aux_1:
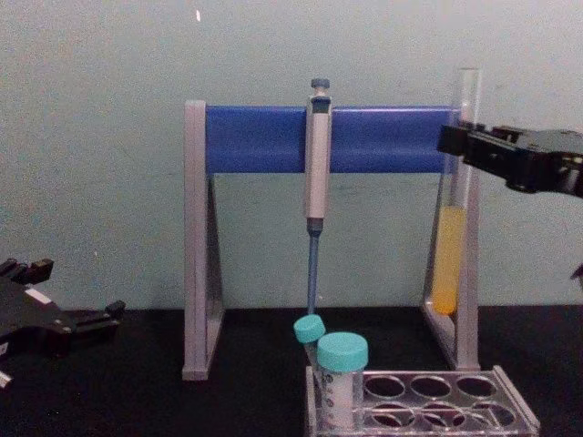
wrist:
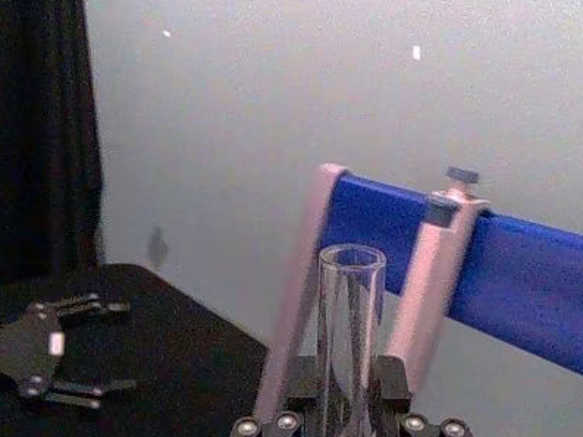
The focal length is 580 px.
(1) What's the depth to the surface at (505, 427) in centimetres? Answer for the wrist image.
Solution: 48.1 cm.
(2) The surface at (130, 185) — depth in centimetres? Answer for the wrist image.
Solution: 96.9 cm.
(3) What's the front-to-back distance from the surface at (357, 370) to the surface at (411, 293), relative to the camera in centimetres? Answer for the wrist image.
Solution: 19.2 cm.
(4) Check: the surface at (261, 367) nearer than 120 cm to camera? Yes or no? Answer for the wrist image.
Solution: Yes.
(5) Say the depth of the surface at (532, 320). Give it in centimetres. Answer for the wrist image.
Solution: 31.1 cm.
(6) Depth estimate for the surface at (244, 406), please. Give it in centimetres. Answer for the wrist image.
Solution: 60.7 cm.
